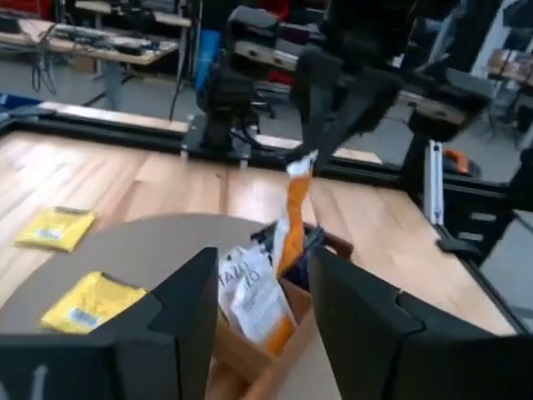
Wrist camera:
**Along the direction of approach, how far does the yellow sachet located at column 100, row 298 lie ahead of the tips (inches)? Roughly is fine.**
About 7 inches.

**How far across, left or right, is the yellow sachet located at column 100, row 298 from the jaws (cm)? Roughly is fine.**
13 centimeters left.

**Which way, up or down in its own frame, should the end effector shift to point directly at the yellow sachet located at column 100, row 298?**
Down.

